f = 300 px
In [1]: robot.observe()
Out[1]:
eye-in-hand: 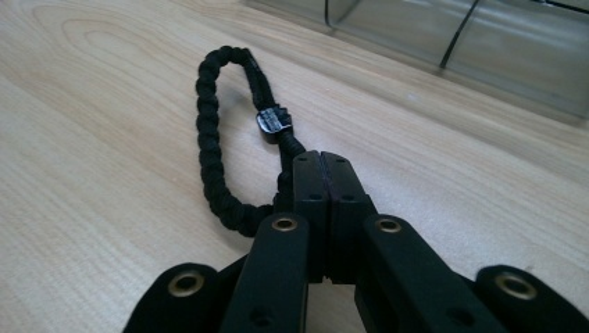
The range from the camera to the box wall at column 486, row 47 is 14.8 cm.
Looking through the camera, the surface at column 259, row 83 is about 13.8 cm away.
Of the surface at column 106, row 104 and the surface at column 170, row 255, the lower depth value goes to the surface at column 170, row 255.
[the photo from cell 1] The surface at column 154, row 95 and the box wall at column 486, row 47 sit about 16.4 cm from each other.
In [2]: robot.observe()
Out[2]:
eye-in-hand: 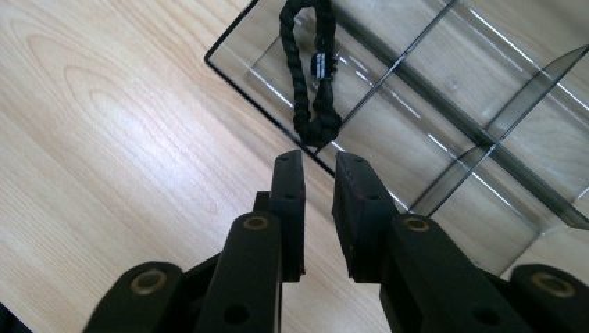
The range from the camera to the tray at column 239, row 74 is 17.0 cm.
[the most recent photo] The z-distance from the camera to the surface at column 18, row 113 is 18.2 cm.
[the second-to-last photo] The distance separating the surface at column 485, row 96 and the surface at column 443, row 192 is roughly 5.4 cm.
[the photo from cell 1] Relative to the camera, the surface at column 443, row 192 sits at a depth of 11.4 cm.
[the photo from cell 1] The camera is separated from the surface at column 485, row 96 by 13.4 cm.
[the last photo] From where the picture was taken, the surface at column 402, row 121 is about 16.5 cm away.
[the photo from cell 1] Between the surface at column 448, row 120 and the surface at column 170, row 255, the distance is 12.4 cm.
